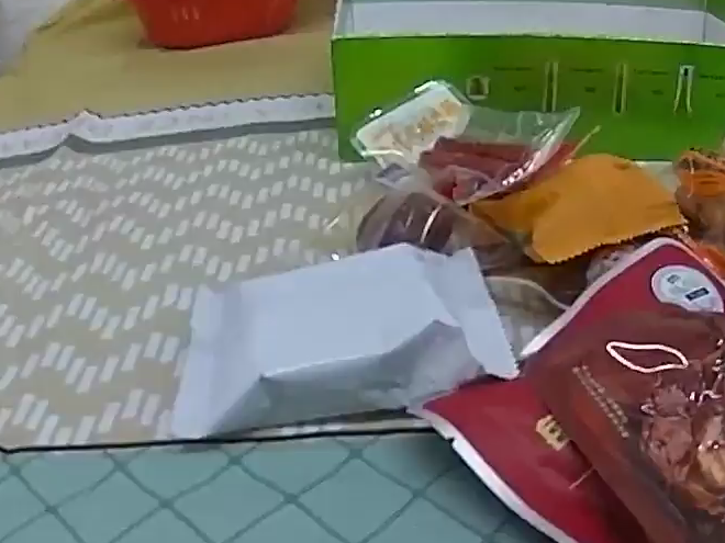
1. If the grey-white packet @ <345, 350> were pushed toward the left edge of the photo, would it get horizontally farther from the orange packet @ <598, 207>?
Yes.
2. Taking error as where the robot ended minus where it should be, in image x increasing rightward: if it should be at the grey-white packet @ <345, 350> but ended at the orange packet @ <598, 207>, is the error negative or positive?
Positive.
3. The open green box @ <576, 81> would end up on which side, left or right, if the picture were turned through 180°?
Left.
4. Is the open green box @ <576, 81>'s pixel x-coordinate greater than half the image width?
Yes.
